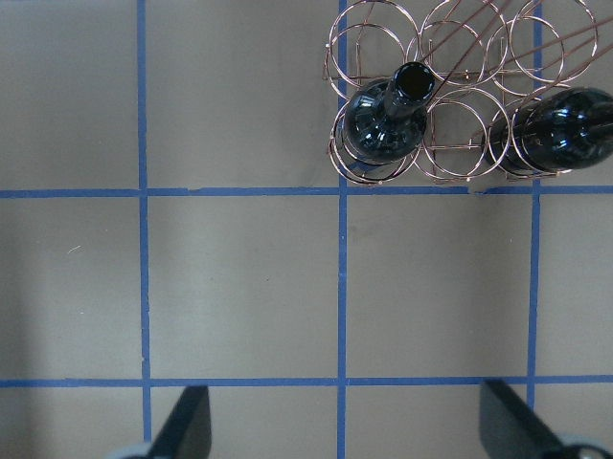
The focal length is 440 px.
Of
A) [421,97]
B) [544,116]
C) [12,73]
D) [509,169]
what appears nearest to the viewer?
[421,97]

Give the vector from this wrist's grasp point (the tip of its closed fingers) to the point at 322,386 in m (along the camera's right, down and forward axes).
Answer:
(0.002, 0.142, 0.397)

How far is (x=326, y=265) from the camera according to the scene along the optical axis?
21.59 inches

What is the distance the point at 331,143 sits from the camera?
0.435 m

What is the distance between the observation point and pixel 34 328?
55.0 centimetres

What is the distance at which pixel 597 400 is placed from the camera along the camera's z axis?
0.559 meters

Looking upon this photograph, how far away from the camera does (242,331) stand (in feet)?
1.811

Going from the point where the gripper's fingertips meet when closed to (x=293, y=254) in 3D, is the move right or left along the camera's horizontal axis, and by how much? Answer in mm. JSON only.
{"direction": "left", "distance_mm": 34}

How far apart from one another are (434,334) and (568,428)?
0.214m

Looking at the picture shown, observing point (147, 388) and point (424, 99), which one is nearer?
point (424, 99)

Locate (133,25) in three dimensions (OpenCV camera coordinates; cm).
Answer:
(-21.5, -24.3, 53.1)

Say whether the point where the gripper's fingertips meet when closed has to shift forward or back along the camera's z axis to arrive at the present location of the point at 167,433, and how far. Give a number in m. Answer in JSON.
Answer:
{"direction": "back", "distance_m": 0.046}

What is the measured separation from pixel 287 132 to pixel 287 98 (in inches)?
1.63

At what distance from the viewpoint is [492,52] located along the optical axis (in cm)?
53.7

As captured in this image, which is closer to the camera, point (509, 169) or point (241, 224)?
point (509, 169)

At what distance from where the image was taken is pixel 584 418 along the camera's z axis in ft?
1.838

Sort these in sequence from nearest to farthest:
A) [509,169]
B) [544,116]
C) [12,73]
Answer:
[544,116], [509,169], [12,73]

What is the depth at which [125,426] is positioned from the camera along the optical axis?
0.558m

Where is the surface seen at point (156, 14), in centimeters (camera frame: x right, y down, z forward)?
(-18.7, -25.5, 53.0)

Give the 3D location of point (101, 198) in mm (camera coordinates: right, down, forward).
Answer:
(-259, -35, 542)

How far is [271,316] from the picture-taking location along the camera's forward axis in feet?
1.809

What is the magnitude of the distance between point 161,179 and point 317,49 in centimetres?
24.7

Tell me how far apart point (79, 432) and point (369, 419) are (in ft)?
1.203

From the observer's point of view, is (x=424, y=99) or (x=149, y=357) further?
(x=149, y=357)

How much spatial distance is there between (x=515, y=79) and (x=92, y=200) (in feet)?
1.769

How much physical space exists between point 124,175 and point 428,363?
44.4cm

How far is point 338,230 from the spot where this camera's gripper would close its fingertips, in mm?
391
